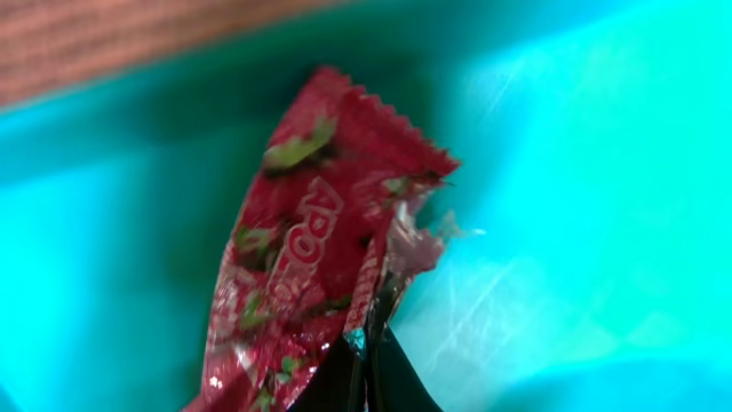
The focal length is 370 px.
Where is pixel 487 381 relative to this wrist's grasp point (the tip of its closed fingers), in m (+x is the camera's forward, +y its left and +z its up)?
(0.008, -0.035, -0.015)

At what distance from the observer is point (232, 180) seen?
0.285ft

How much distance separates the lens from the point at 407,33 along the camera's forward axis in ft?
0.240

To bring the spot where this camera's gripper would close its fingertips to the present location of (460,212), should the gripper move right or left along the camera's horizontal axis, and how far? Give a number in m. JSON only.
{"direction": "right", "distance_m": 0.022}

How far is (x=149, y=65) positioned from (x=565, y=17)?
0.086 m

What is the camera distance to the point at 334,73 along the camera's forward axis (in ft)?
0.244

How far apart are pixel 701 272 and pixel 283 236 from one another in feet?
0.328

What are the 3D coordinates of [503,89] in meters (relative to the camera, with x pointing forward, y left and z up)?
(0.077, -0.028, 0.024)

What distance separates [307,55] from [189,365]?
9.1 cm

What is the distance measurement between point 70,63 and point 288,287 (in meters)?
0.068

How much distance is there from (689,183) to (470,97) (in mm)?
52

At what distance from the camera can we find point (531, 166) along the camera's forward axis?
81mm

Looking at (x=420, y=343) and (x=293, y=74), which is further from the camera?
(x=420, y=343)

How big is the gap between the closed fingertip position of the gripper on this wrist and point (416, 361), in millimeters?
18

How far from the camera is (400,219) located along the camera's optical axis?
82 millimetres

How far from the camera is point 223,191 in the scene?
0.088 m

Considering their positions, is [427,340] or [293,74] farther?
[427,340]

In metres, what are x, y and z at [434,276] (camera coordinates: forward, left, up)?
(0.093, -0.017, -0.017)

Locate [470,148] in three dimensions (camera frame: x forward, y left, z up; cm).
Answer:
(8.1, -2.2, 1.3)

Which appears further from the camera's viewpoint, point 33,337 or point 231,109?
point 33,337

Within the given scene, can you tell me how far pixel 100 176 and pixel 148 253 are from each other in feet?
0.070

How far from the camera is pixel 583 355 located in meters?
0.099

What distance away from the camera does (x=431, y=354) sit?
101 mm

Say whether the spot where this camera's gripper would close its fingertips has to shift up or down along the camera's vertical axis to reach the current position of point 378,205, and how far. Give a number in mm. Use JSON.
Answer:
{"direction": "up", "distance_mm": 34}

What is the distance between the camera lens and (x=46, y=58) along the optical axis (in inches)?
3.16
